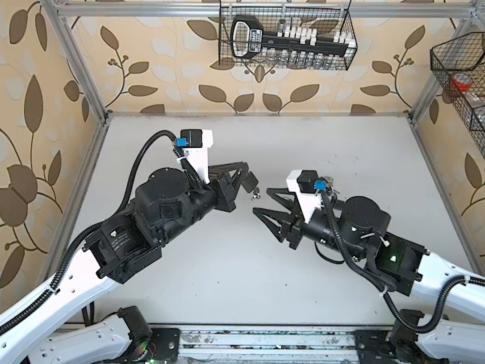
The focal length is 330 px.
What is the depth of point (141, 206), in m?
0.448
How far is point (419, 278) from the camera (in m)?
0.496
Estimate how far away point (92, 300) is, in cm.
44.7
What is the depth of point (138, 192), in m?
0.438
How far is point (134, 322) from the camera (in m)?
0.662
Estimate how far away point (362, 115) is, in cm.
123.9
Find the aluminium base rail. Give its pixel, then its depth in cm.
(277, 359), 74.4 cm
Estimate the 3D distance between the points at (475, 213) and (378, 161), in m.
0.301
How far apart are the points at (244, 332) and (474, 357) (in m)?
0.457
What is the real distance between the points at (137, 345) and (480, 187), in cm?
98.0
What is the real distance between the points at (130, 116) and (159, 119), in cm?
10.9
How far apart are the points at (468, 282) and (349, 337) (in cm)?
39.3
